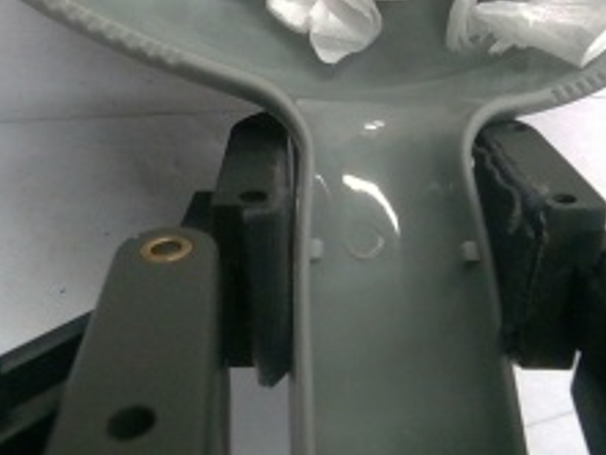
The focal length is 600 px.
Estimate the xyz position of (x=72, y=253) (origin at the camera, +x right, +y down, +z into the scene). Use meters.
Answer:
(-0.049, 0.005, 0.129)

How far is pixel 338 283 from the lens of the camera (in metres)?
0.089

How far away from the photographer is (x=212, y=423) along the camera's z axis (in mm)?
56

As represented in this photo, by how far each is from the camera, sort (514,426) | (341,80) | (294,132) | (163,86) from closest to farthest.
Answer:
(514,426) → (294,132) → (341,80) → (163,86)

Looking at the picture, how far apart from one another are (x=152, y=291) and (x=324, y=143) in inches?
1.76

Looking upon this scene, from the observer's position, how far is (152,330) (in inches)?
2.57

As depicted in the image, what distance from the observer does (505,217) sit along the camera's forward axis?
88mm

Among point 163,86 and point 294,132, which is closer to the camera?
point 294,132

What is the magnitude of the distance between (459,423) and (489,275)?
0.89 inches

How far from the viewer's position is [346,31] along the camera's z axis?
12.3 centimetres

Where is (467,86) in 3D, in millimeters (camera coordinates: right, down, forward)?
(33, -29, 118)

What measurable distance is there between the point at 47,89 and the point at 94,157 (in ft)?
0.071

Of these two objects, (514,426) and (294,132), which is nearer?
(514,426)

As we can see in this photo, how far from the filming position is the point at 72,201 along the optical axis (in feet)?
0.440

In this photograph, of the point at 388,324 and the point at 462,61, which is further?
the point at 462,61

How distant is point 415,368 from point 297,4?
80mm

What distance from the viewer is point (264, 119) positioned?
0.110m

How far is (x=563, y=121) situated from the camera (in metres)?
0.182

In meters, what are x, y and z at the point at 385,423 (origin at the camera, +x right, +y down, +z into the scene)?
(0.011, 0.025, 0.077)

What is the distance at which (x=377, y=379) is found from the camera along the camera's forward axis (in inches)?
3.17

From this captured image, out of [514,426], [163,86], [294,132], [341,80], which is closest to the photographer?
[514,426]

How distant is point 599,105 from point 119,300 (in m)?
0.176
